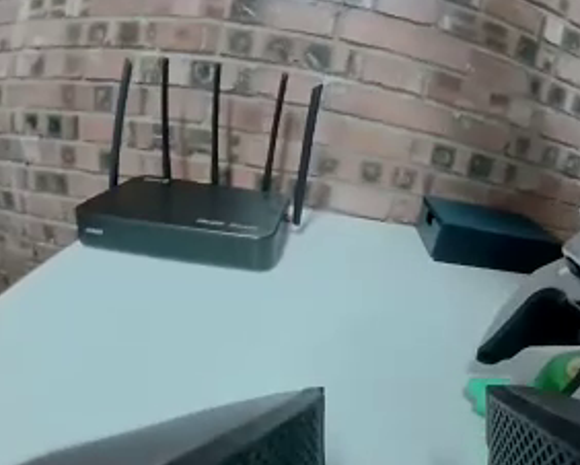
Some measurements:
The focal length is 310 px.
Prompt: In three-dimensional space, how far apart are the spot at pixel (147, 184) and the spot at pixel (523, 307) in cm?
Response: 50.3 centimeters

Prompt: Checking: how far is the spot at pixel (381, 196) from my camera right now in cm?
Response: 56.8 centimeters

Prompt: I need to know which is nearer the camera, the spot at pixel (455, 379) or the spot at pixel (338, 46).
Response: The spot at pixel (455, 379)

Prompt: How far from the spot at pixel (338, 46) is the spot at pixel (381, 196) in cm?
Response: 28.0 centimeters

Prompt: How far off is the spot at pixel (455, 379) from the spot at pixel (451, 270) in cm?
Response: 23.3 centimeters

